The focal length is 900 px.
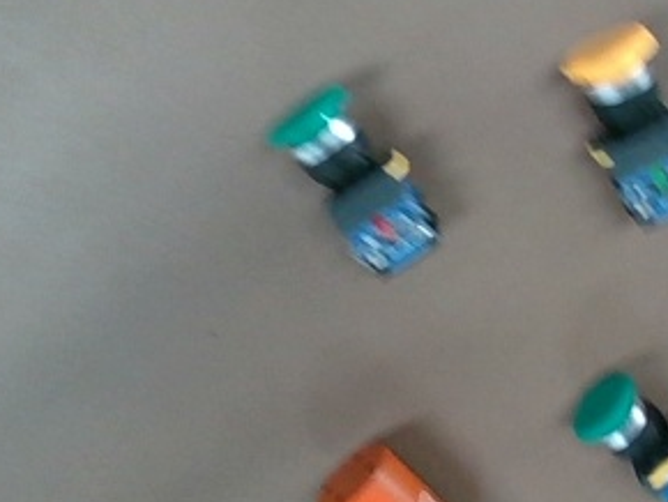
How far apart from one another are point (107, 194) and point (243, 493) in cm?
16.7

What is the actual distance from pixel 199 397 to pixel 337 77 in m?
0.172

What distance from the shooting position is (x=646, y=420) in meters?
0.404

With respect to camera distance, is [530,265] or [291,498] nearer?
[530,265]

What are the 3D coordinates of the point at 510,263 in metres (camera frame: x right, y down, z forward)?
(0.083, 0.006, 0.412)

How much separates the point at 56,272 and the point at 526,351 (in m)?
0.222

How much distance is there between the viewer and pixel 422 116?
39.2cm

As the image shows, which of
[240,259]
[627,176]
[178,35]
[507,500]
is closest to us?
[627,176]

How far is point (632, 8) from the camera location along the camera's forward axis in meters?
0.365

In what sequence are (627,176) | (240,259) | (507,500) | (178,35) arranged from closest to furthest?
(627,176)
(178,35)
(240,259)
(507,500)

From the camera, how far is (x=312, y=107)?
37.7 cm

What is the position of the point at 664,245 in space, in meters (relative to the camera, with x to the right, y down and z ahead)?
(0.154, -0.003, 0.400)

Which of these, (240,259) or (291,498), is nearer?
(240,259)

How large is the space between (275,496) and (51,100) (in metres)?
0.219

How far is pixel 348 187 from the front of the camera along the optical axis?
15.09 inches

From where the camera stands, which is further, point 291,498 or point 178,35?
point 291,498

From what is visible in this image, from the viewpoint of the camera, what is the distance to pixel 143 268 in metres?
0.431

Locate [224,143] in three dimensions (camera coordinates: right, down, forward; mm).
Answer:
(-46, -47, 406)

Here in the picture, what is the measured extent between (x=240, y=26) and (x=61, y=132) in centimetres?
9.2

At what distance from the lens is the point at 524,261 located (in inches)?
16.16

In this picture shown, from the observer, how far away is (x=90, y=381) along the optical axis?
455 millimetres

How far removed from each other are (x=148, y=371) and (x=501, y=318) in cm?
17.2

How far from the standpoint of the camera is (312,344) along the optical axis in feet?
1.433
